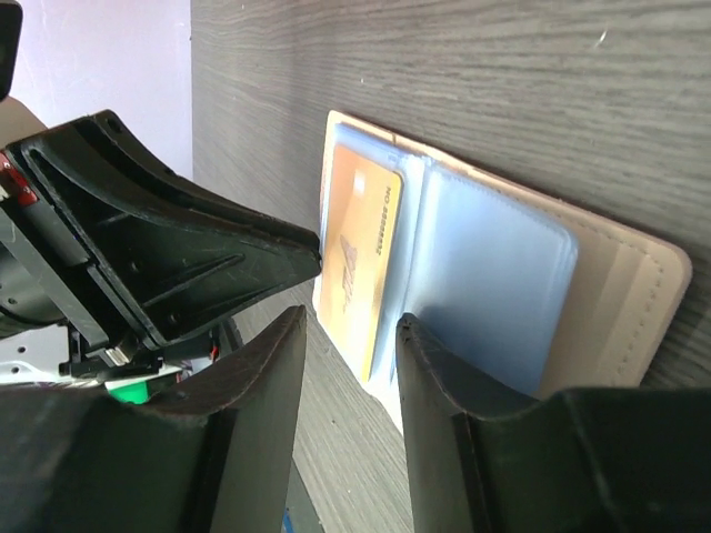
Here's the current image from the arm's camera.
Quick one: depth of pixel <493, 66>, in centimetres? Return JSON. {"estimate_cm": 11.6}
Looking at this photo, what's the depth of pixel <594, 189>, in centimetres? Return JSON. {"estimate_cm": 9.3}
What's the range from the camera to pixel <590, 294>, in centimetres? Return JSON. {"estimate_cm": 9.6}
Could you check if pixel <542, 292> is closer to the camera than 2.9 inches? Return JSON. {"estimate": false}
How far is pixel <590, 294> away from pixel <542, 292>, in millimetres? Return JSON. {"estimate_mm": 10}
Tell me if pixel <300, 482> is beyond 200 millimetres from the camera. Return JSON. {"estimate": true}
